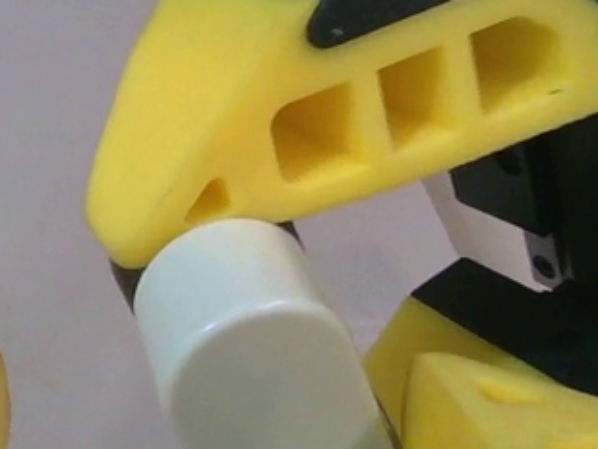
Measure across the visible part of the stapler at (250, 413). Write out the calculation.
Real span ≈ 2.1 cm
Endpoints: (186, 446), (359, 360)
Span in pixels = √((359 − 186)² + (446 − 360)²) = 193 px
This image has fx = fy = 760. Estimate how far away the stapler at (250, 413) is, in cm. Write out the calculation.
Depth = focal length × real span ÷ span in pixels = 760 × 2.1 ÷ 193 = 8.3 cm
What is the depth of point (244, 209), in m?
0.09
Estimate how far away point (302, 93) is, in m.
0.08
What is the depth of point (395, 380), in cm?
12.7
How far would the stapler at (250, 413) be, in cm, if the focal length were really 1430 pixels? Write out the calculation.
Depth = focal length × real span ÷ span in pixels = 1430 × 2.1 ÷ 193 = 15.6 cm
